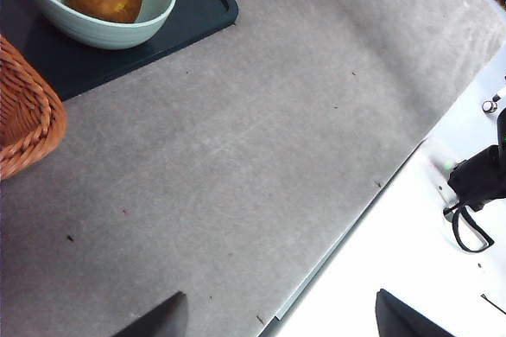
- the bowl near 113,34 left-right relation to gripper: Left.
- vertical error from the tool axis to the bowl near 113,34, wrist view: Up 0.090 m.
